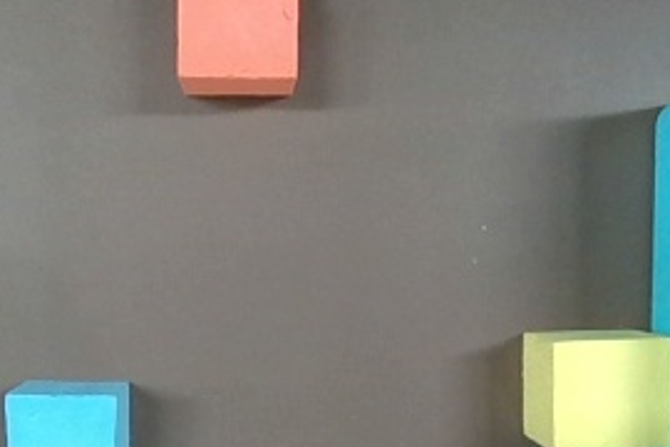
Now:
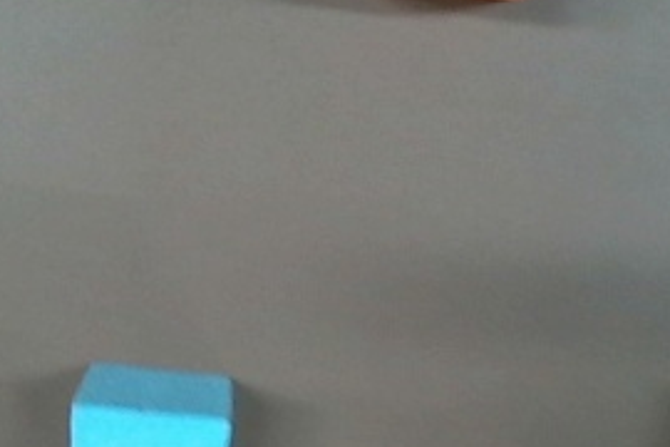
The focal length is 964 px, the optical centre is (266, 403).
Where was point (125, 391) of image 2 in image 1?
[47, 389]
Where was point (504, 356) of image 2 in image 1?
[328, 345]
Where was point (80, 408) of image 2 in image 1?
[11, 396]
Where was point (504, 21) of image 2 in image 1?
[289, 109]
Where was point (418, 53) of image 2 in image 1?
[232, 137]
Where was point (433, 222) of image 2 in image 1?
[260, 252]
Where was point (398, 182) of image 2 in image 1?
[231, 227]
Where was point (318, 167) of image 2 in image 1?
[174, 222]
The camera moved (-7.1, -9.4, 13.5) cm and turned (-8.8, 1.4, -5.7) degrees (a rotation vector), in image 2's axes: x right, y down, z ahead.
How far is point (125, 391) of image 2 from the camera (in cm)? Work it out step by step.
Match in image 1: (47, 389)
Lens distortion: small
Without the rotation = (47, 389) rotated by (8.8, -1.4, 5.7) degrees = (28, 216)
Shift in y = 216 - 391 = -175 px
Pixels from centre = 216 - 403 = -187 px
Depth = (focal length * move down - pixels from centre * move ahead) / shift = (964 * (-9.4) - (-187) * 13.5) / (-175) = (-9061.6 - (-2524.5)) / (-175) = -6537.1 / (-175) = 37.4 cm
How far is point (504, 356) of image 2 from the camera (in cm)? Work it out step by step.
Match in image 1: (328, 345)
Lens distortion: small
Without the rotation = (328, 345) rotated by (8.8, -1.4, 5.7) degrees = (318, 200)
Shift in x = 318 - 504 = -186 px
Pixels from centre = 318 - 266 = 52 px
Depth = (focal length * move right - pixels from centre * move ahead) / shift = (964 * (-7.1) - 52 * 13.5) / (-186) = (-6844.4 - 702) / (-186) = -7546.4 / (-186) = 40.6 cm
